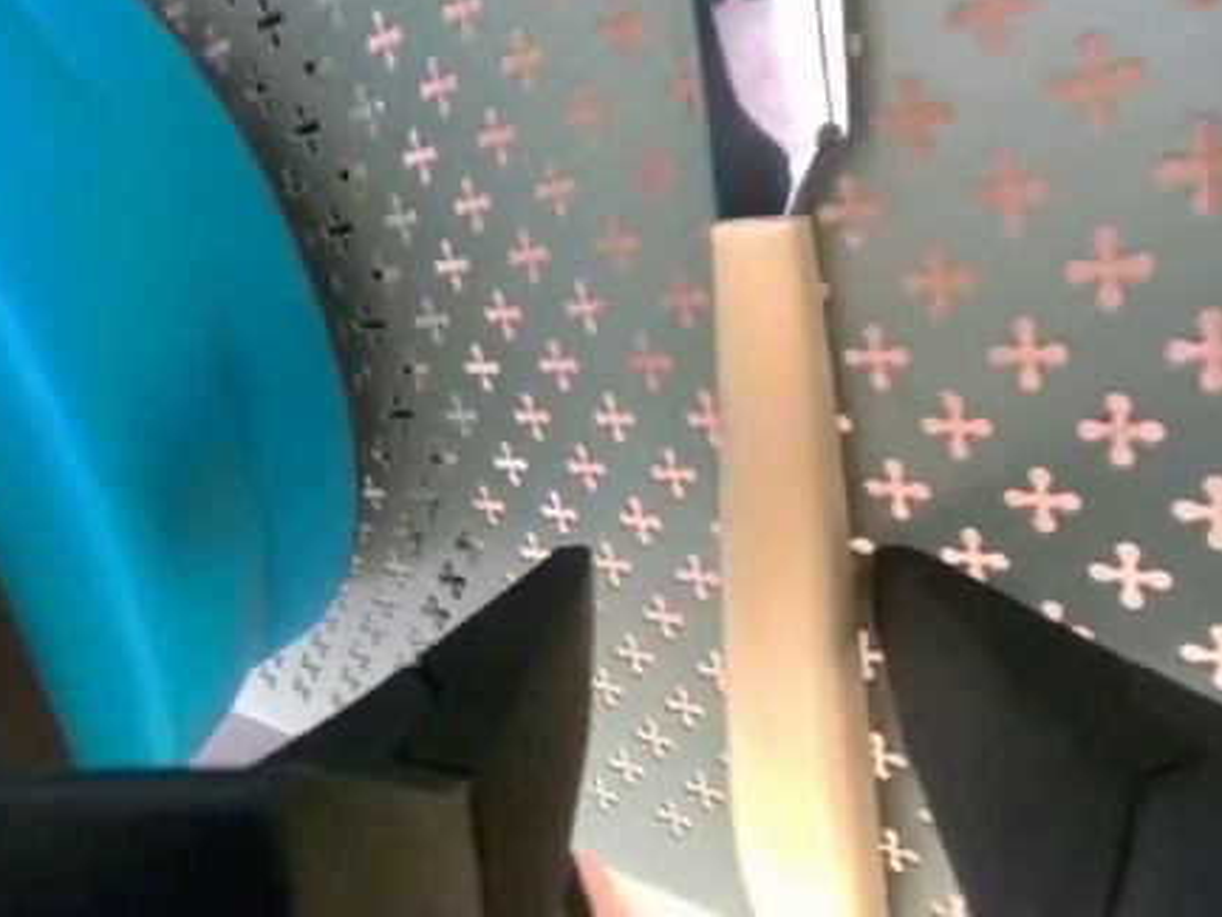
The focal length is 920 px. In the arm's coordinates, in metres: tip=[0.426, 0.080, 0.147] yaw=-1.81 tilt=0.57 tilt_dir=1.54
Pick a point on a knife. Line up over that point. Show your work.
Knife: pixel (782, 468)
Going straight down, the gripper lands at: (738, 571)
Error right in the image ≈ 0.007 m
Error up in the image ≈ 0.019 m
Image right, in the arm's axes = (cos(yaw), sin(yaw)) = (cos(-1.81), sin(-1.81)) = (-0.237, -0.972)
Image up, in the arm's axes = (-sin(yaw), cos(yaw)) = (0.972, -0.237)
Move = error right · image right + error up · image up = 0.007 · (-0.237, -0.972) + 0.019 · (0.972, -0.237) = (0.017, -0.011) m
Goal = tip + move = (0.426, 0.080) + (0.017, -0.011) = (0.443, 0.069) m
Distance to move = √(0.017² + (-0.011)²) = 0.02025 m
Already lined up (within 0.02 m)? 0.02025 ≥ 0.02, so no
